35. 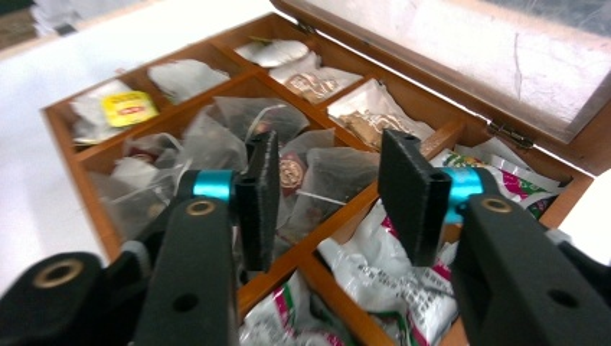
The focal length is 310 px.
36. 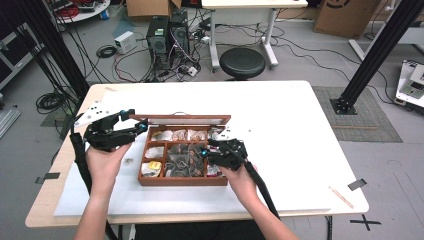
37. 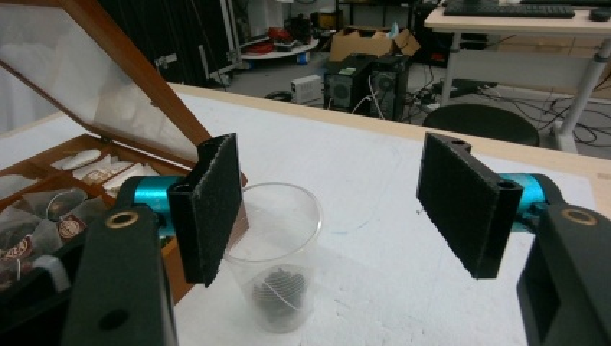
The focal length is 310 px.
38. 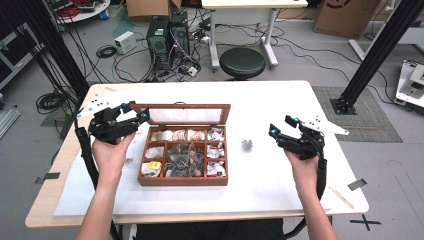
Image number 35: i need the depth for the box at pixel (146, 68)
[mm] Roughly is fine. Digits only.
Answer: 231
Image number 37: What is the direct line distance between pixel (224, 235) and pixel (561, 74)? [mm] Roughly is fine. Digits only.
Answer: 1915
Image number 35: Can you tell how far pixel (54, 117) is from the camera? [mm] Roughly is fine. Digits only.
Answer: 201
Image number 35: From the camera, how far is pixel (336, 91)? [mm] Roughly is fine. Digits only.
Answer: 207
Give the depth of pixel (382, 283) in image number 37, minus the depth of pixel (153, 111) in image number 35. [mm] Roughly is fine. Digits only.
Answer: 53
